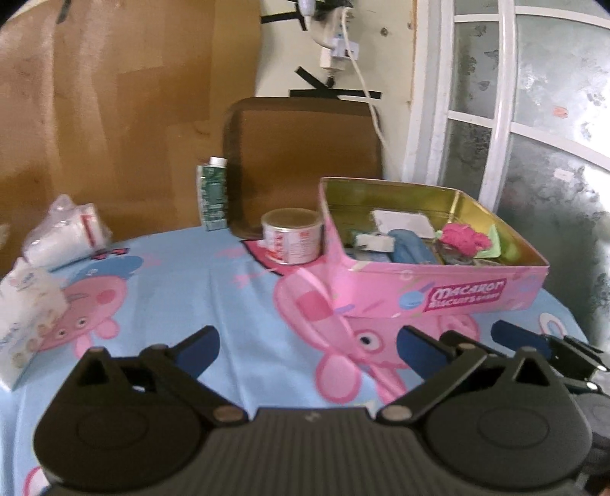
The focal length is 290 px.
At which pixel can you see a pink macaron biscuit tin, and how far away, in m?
(450, 293), 0.280 m

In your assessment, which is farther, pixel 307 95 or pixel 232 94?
pixel 307 95

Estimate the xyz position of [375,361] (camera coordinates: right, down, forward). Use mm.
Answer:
(57, 89, 242)

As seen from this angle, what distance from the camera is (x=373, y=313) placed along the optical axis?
289mm

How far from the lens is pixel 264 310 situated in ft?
0.958

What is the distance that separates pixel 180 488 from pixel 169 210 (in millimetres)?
554

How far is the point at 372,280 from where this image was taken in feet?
0.877

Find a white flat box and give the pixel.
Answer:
(403, 223)

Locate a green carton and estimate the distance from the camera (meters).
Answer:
[214,198], 0.468 meters

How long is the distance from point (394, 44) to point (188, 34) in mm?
464

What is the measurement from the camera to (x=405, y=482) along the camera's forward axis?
37 mm

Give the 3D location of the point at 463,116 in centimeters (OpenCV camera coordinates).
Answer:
(35.0, -34.0, 52.7)

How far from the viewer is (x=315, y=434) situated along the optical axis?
0.171 feet

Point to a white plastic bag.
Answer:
[64, 232]

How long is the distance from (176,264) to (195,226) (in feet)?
0.623

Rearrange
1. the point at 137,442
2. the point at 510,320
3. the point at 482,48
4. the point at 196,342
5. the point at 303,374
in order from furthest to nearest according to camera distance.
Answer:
1. the point at 482,48
2. the point at 510,320
3. the point at 303,374
4. the point at 196,342
5. the point at 137,442

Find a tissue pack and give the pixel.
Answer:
[27, 301]

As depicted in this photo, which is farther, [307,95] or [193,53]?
[307,95]

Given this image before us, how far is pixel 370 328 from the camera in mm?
279

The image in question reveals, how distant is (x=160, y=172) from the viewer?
1.517 ft

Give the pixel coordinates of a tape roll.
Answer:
(293, 237)

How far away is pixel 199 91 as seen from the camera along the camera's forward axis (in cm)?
41.4

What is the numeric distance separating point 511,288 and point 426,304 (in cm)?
11.9
